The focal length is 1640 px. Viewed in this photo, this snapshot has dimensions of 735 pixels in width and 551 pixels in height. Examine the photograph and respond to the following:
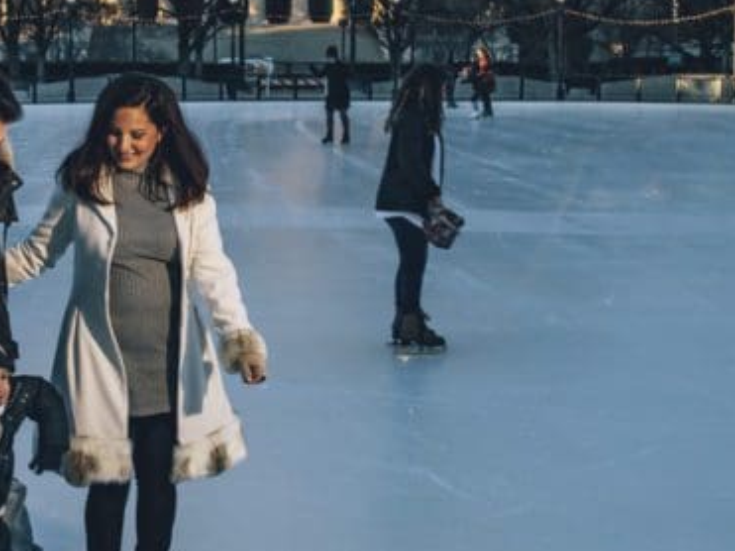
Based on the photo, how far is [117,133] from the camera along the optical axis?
3.57 m

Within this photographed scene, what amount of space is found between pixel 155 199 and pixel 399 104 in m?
3.62

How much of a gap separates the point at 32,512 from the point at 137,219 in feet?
5.17

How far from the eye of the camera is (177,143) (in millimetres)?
3660

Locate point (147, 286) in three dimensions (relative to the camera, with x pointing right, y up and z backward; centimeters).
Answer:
(-49, -2, -361)

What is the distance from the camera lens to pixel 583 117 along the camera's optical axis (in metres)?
30.9

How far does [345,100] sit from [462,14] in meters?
26.7

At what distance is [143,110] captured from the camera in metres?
3.56

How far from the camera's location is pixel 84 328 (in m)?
3.63

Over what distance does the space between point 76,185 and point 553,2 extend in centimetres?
4222

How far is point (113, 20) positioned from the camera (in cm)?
5020

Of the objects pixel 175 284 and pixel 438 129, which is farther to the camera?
pixel 438 129

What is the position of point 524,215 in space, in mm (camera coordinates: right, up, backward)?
(1257, 491, -13328)

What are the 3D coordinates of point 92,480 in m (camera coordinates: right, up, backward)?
(-0.61, -0.46, -3.62)

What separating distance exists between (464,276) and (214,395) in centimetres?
608

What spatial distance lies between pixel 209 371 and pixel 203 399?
0.25 feet

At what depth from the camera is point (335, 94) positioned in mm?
21076

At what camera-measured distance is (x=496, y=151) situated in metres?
20.9

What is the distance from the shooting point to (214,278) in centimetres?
375
